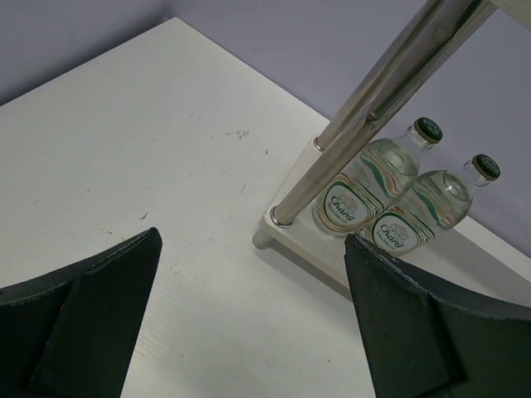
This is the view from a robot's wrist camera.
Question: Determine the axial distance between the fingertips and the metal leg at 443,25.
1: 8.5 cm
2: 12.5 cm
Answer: 2

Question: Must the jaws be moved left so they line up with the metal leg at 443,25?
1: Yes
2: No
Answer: 2

